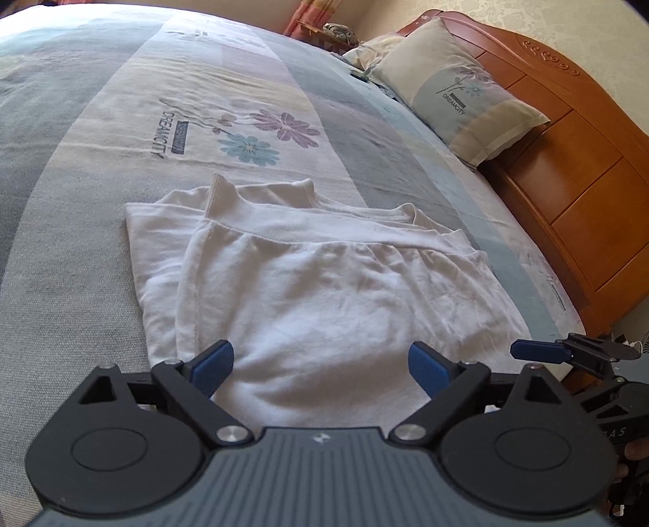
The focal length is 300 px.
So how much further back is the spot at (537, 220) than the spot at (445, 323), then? 501mm
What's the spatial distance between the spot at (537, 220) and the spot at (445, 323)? 784mm
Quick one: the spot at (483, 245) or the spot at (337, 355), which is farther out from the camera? The spot at (483, 245)
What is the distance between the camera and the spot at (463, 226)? 476mm
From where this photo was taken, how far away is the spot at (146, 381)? 83mm
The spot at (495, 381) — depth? 84mm
